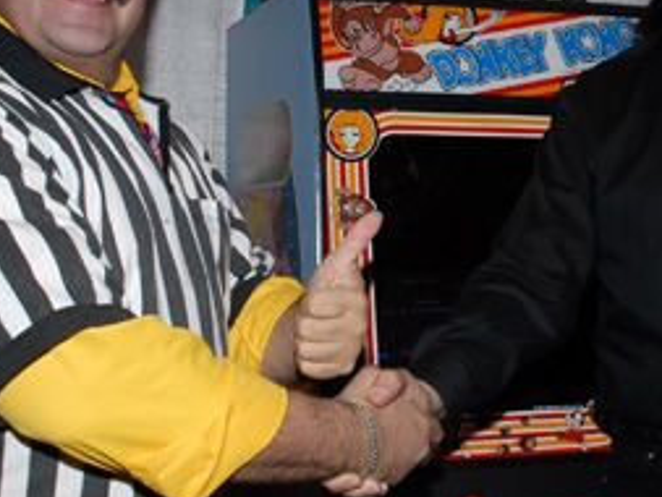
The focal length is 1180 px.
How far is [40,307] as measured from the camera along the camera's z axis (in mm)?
1475

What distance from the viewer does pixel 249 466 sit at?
5.21ft

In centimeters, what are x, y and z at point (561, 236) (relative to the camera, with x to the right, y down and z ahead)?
(40, -2, 203)

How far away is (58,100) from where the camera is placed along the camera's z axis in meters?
1.78

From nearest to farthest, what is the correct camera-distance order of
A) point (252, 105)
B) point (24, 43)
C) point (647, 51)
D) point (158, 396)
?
point (158, 396) → point (24, 43) → point (647, 51) → point (252, 105)

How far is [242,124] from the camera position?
2965mm

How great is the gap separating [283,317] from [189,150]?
1.19 feet

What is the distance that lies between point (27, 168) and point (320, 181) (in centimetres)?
78

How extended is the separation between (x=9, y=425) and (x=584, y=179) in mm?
1054

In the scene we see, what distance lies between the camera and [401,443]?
1812 mm

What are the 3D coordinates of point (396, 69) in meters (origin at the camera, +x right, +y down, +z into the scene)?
(0.13, -0.36, 2.34)

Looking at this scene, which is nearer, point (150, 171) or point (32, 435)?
point (32, 435)

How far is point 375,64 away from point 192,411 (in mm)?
1049

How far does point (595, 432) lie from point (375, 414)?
777 millimetres

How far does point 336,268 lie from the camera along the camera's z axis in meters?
1.86

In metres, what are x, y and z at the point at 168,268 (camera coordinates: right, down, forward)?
(-0.24, 0.03, 1.79)

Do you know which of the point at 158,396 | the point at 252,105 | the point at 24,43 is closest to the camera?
the point at 158,396

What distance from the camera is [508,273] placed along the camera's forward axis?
6.68ft

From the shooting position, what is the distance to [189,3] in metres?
3.26

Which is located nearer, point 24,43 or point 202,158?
point 24,43

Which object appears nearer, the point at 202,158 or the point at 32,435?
the point at 32,435

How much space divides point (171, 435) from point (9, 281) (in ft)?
0.88

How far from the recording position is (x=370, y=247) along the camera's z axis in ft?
7.64
